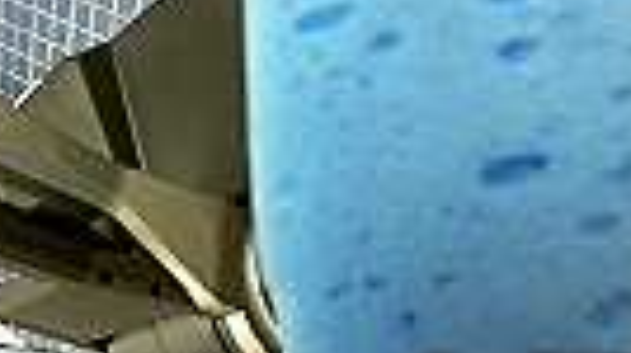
I'm checking: point <162, 270> further than 0.55 metres from the camera? Answer: No
Give an estimate of the distance between point <167, 101> and point <162, 148>. [meters] Answer: 0.051 metres
What's the z-distance of point <143, 345> from the camera in meters? Answer: 0.305 metres
Report the depth value at point <167, 101>. [meters] Answer: 0.440 metres
